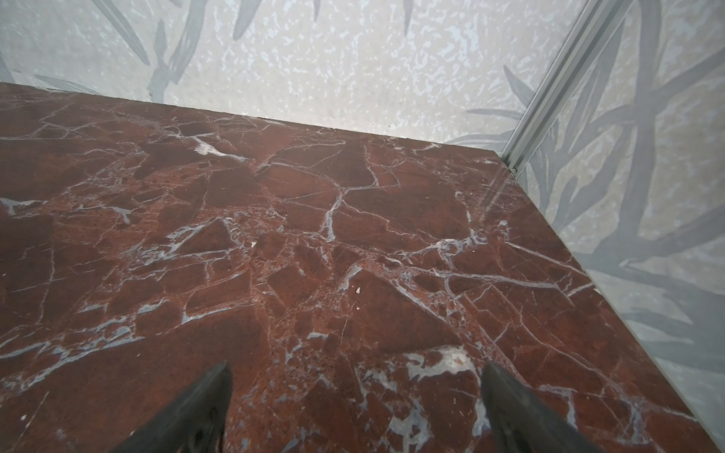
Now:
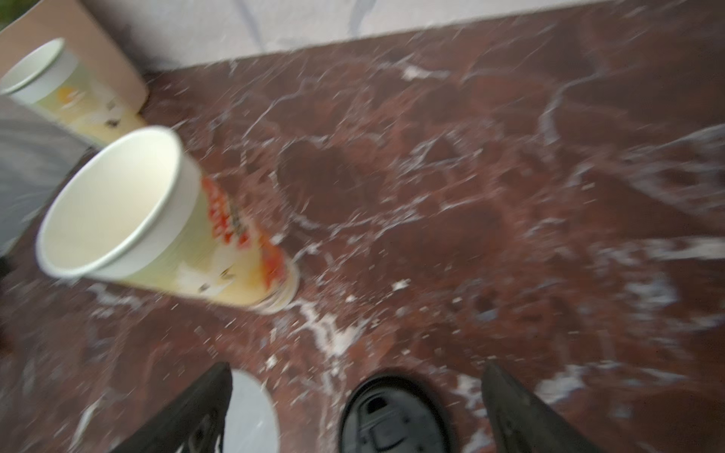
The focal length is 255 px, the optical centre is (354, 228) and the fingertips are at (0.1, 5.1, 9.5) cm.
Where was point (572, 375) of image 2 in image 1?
out of view
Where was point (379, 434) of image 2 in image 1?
out of view
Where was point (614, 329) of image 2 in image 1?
out of view
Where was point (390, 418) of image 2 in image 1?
out of view
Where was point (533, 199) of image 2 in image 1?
[301, 306]
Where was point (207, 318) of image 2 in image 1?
out of view
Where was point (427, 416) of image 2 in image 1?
out of view
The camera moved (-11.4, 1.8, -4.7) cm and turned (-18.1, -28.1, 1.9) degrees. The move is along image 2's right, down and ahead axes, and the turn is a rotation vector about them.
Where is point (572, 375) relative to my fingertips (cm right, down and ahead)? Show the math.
In image 1: out of view, so can't triangulate
Estimated depth ~ 18.5 cm
Right of the camera ~ 15.9 cm
Down from the camera ~ 10.0 cm
From the fingertips = (right, down, depth) - fingertips = (15.9, 10.0, 18.5) - (0.1, 5.1, 9.5) = (15.8, 4.9, 9.0) cm
Between the fingers? no
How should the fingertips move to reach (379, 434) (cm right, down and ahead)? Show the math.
In image 1: out of view, so can't triangulate
Estimated depth ~ 18.9 cm
Right of the camera ~ 1.9 cm
Down from the camera ~ 14.3 cm
From the fingertips = (right, down, depth) - fingertips = (1.9, 14.3, 18.9) - (0.1, 5.1, 9.5) = (1.8, 9.2, 9.4) cm
Between the fingers? no
